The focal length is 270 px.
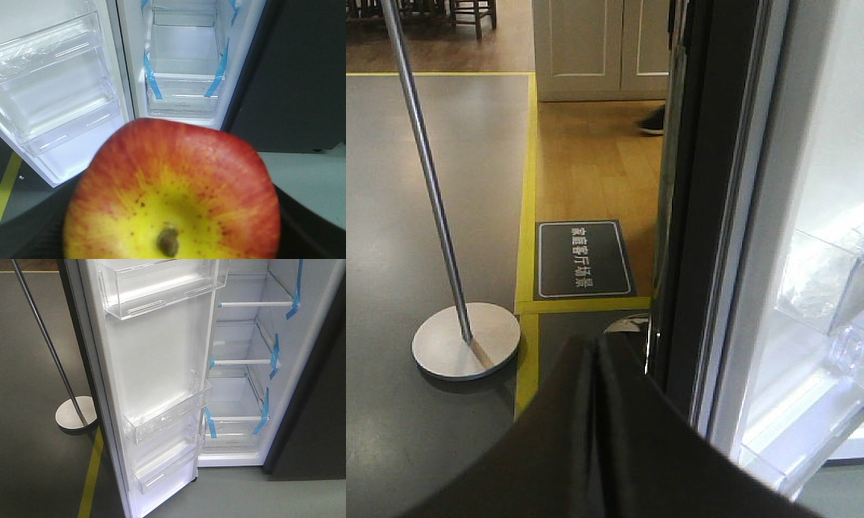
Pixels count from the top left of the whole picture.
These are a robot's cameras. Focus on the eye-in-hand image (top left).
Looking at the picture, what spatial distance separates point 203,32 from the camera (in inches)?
46.21

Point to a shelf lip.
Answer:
(184, 76)

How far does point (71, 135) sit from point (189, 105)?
1.691 feet

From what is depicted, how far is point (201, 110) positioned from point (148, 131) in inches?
42.66

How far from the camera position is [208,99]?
3.585 feet

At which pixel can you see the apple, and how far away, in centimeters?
(173, 189), 8.3 centimeters

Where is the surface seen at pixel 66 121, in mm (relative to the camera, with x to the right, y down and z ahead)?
(-300, 2, 761)

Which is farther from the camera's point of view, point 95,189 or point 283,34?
point 283,34

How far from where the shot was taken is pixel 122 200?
0.265 ft

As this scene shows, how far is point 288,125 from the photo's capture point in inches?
39.53

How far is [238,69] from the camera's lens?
2.895 ft

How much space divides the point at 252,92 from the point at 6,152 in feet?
3.474

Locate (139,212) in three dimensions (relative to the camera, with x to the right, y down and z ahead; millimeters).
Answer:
(-10, 28, 81)

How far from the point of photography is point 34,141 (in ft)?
2.458

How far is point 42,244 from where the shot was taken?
0.231ft

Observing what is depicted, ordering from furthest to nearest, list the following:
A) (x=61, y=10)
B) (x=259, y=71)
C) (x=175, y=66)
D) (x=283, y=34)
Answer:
(x=175, y=66), (x=259, y=71), (x=283, y=34), (x=61, y=10)

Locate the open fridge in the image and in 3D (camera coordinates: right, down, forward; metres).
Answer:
[184,48], at (0.058, -0.340, 1.251)

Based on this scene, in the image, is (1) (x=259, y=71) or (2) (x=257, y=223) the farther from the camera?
(1) (x=259, y=71)

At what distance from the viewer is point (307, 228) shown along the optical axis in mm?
76

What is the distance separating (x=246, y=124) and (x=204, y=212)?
96.5 centimetres
